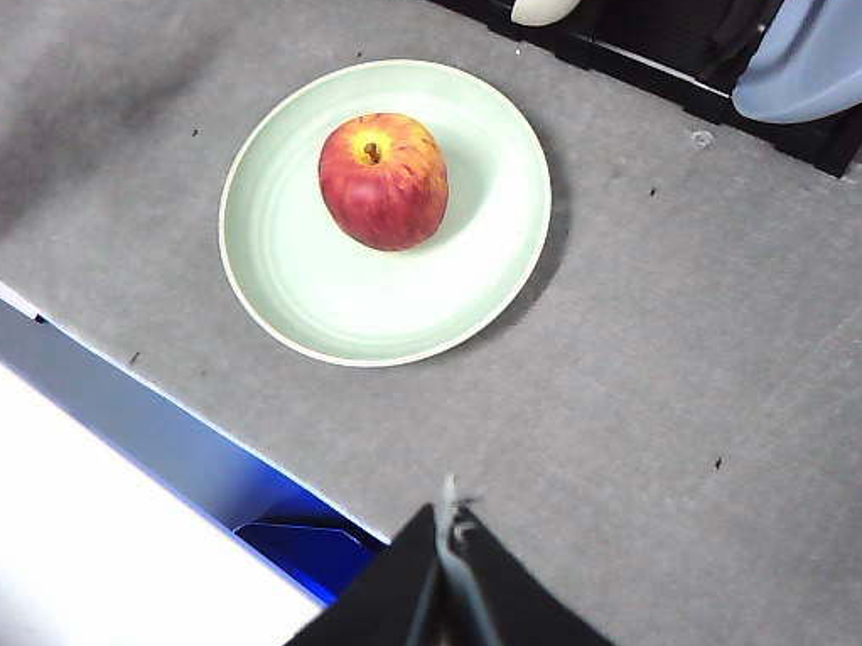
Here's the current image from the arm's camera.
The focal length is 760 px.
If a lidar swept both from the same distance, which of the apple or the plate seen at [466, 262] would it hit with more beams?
The plate

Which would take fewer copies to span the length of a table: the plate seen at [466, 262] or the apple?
The plate

